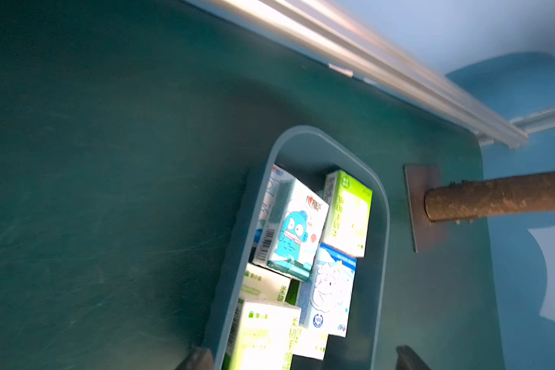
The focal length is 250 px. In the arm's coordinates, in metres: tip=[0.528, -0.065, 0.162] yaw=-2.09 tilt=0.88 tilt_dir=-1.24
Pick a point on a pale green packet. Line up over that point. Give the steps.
Pale green packet: at (265, 327)
Going straight down, the gripper lands at: (194, 290)
Gap right in the picture ≈ 0.038 m
Gap up in the picture ≈ -0.023 m
Picture right, in the arm's axes = (cos(yaw), sin(yaw)) = (cos(-2.09), sin(-2.09)) = (-0.496, -0.868)
Picture up, in the arm's axes = (-sin(yaw), cos(yaw)) = (0.868, -0.496)
Move = gap right · picture right + gap up · picture up = 0.038 · (-0.496, -0.868) + (-0.023) · (0.868, -0.496) = (-0.039, -0.022) m
Target = tip + move = (0.528, -0.065) + (-0.039, -0.022) = (0.489, -0.087) m
Length of the move = √((-0.039)² + (-0.022)²) = 0.045 m
Lined up before moving (within 0.02 m)? 0.045 ≥ 0.02, so no
